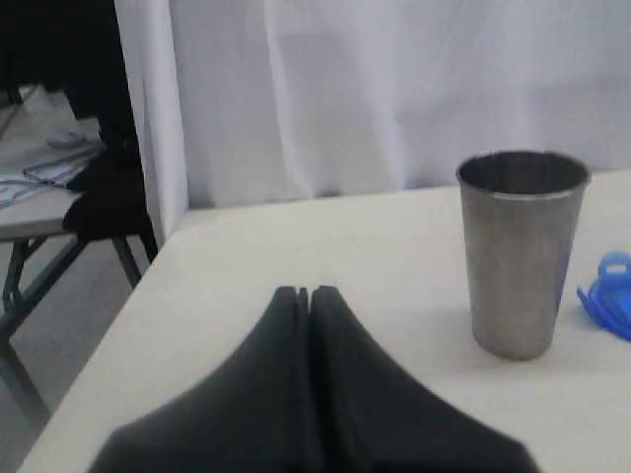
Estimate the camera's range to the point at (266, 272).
approx. 54.7 centimeters
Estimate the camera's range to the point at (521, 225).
approx. 32.6 centimeters
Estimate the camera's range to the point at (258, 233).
approx. 63.7 centimeters
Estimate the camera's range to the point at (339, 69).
approx. 62.0 centimeters
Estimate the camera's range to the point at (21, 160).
approx. 103.5 centimeters
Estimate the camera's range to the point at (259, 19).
approx. 59.4 centimeters
